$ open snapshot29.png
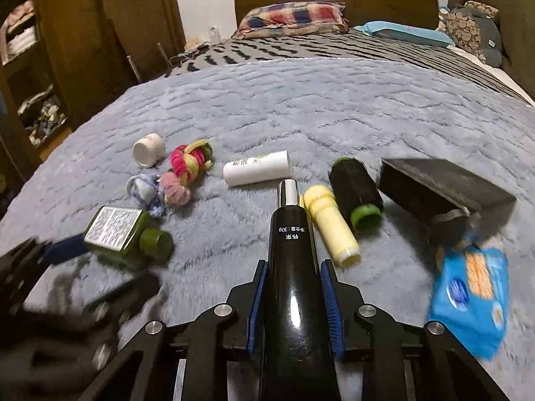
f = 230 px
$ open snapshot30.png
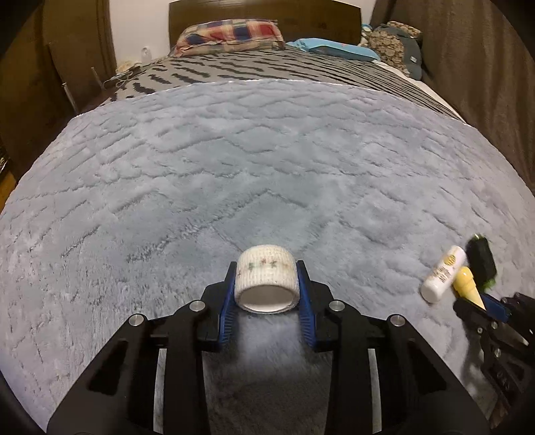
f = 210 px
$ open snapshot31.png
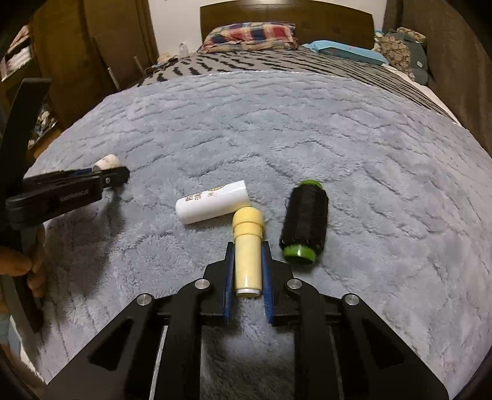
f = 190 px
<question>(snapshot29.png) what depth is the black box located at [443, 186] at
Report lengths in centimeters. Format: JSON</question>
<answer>{"estimate_cm": 10}</answer>
